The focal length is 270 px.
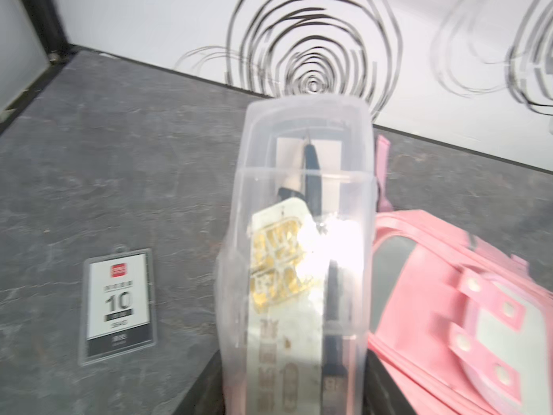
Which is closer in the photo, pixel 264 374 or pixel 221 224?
pixel 264 374

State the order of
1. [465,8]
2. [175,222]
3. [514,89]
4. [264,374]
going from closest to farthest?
[264,374]
[175,222]
[465,8]
[514,89]

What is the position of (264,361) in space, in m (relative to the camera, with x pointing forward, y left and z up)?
(0.076, 0.003, -0.041)

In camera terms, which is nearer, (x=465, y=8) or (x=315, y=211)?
(x=315, y=211)

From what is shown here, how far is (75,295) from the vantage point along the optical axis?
26.0cm

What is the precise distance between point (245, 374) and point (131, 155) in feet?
1.144

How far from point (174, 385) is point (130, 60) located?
50.1 centimetres

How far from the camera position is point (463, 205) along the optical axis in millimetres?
440

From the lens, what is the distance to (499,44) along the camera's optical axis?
42.8 cm

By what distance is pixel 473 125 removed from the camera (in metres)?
0.538

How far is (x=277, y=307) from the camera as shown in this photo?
7.7 centimetres

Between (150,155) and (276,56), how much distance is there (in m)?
0.276

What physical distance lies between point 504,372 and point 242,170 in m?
0.242

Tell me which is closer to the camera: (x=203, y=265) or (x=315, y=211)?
(x=315, y=211)

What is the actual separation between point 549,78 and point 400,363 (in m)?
0.594

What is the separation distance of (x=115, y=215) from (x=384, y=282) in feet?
0.955

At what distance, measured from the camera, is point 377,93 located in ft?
1.680

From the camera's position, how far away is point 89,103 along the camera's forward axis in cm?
39.2

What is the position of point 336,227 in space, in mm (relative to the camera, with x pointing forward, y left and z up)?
(79, -18, -6)

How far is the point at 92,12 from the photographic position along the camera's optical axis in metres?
0.454

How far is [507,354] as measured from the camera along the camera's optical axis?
195mm

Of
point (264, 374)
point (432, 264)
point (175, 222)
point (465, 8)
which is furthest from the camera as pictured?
point (465, 8)

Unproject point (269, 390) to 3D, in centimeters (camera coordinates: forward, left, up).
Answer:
(7.5, 0.2, -4.8)
